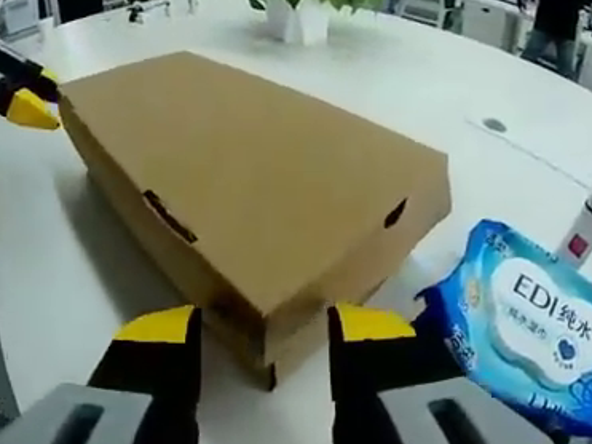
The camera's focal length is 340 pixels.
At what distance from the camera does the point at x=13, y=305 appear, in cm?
18.9 cm
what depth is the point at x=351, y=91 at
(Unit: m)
0.468 m
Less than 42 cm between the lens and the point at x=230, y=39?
no
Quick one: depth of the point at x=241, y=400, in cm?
17.4 cm
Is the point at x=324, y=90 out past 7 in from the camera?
yes
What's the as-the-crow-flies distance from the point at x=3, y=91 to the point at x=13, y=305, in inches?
6.8 in
